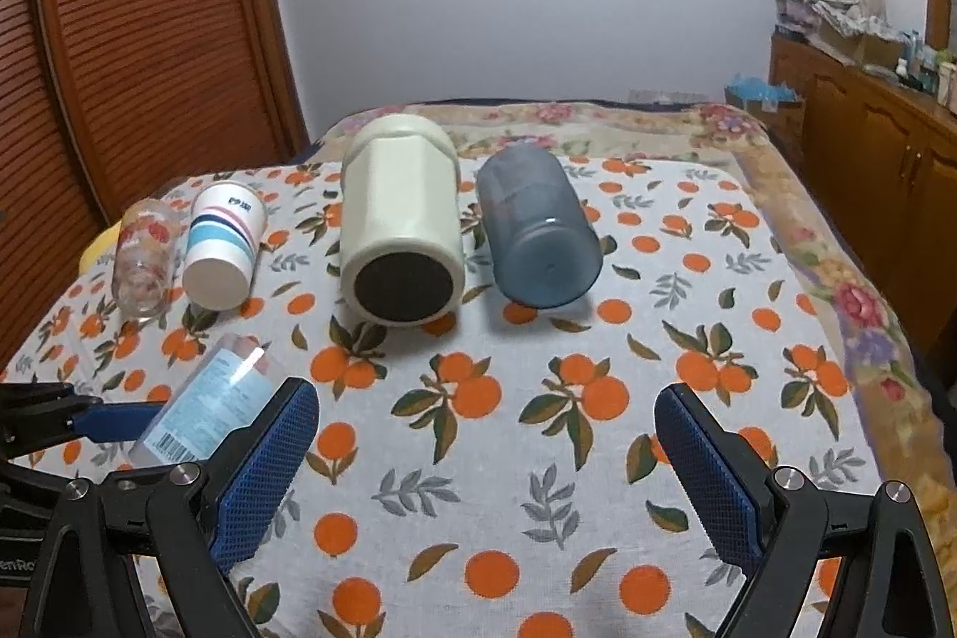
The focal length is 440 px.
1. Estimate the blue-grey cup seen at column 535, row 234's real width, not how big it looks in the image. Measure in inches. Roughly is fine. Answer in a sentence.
The width across the blue-grey cup seen at column 535, row 234 works out to 2in.
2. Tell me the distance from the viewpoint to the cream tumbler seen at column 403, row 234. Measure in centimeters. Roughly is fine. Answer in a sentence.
The z-distance from the camera to the cream tumbler seen at column 403, row 234 is 22cm.
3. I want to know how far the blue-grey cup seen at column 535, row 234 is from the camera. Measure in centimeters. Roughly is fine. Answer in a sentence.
Seen from the camera, the blue-grey cup seen at column 535, row 234 lies at a depth of 23cm.
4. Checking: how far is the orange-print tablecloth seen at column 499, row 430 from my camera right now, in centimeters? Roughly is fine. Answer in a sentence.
From the viewpoint of this photo, the orange-print tablecloth seen at column 499, row 430 is 20cm away.
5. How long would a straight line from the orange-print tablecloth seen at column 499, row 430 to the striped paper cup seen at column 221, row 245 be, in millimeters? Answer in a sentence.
The striped paper cup seen at column 221, row 245 lies at a distance from the orange-print tablecloth seen at column 499, row 430 of about 218mm.
